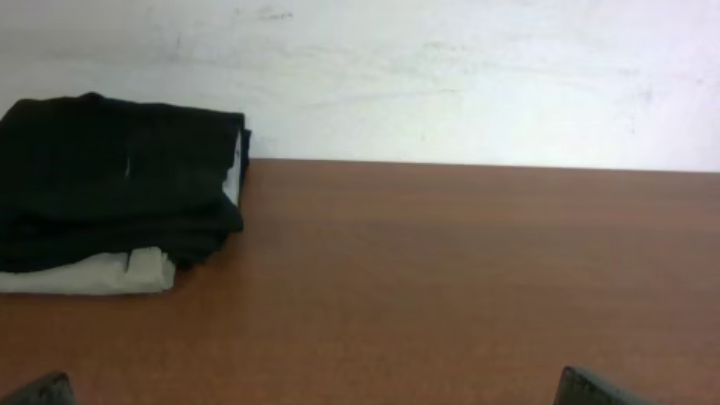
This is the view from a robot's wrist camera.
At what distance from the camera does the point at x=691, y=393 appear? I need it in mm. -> around 333 millimeters
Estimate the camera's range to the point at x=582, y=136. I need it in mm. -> around 642 millimeters
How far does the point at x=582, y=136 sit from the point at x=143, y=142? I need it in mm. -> around 520 millimeters
